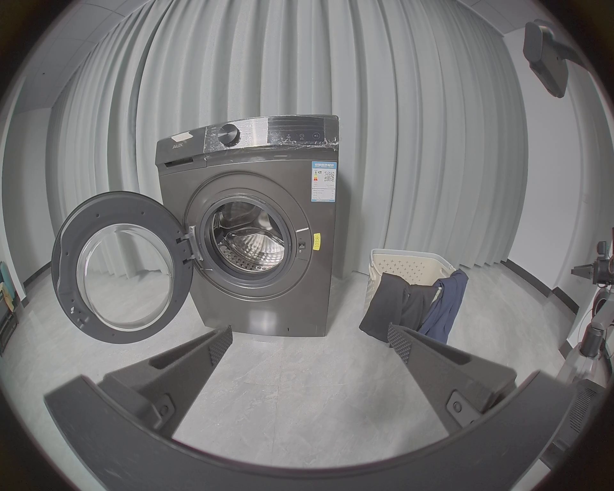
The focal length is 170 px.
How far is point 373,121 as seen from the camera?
0.797 metres

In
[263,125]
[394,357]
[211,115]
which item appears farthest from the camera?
[211,115]

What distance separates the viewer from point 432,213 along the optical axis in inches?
37.29

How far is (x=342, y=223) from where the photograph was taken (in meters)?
0.977

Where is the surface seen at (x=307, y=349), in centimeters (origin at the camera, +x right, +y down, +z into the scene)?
(0.5, 45.4, 64.6)

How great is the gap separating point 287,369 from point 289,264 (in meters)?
0.429

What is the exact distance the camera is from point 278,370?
55.3 cm

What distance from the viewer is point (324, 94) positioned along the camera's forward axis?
2.298 ft

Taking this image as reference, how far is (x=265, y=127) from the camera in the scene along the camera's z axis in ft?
1.237

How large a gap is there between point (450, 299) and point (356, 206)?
0.677 metres

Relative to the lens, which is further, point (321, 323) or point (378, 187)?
point (378, 187)

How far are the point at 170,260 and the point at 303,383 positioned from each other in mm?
634

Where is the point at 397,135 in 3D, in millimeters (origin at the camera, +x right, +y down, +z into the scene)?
(558, -672, 823)

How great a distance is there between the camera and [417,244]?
3.481 ft

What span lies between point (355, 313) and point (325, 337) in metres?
0.232

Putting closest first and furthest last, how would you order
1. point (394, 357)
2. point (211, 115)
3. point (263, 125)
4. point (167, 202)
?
1. point (263, 125)
2. point (167, 202)
3. point (394, 357)
4. point (211, 115)

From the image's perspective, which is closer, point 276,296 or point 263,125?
point 263,125

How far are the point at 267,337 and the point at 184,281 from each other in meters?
0.441

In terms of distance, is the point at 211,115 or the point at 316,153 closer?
the point at 316,153

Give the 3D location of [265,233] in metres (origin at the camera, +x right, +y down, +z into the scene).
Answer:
(-0.208, -0.056, 0.820)

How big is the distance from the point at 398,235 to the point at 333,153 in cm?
84.4

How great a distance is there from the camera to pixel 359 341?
677 mm

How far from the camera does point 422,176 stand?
2.994 feet
